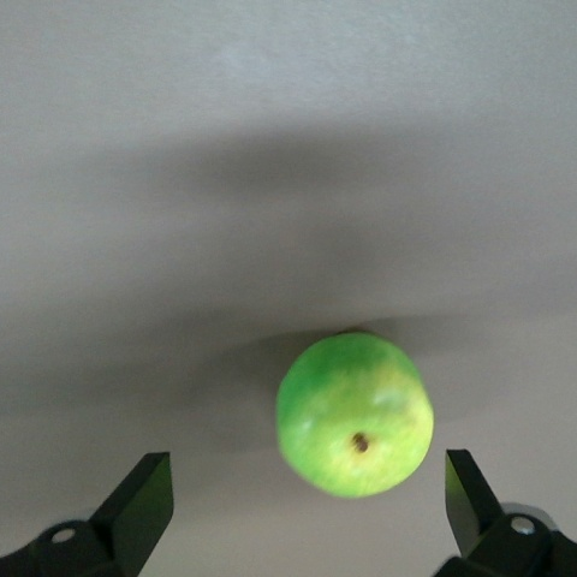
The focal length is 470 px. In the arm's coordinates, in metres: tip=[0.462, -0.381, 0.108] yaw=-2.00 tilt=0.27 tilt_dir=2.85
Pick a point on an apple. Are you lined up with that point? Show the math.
Apple: at (354, 409)
Going straight down, the gripper lands at: (310, 319)
Gap right in the picture ≈ 0.020 m
Gap up in the picture ≈ -0.019 m
Picture right, in the arm's axes = (cos(yaw), sin(yaw)) = (cos(-2.00), sin(-2.00)) = (-0.416, -0.909)
Picture up, in the arm's axes = (-sin(yaw), cos(yaw)) = (0.909, -0.416)
Move = gap right · picture right + gap up · picture up = 0.020 · (-0.416, -0.909) + (-0.019) · (0.909, -0.416) = (-0.026, -0.010) m
Target = tip + move = (0.462, -0.381) + (-0.026, -0.010) = (0.436, -0.391) m
Length of the move = √((-0.026)² + (-0.010)²) = 0.028 m
Lined up (within 0.02 m)? 0.028 ≥ 0.02, so no
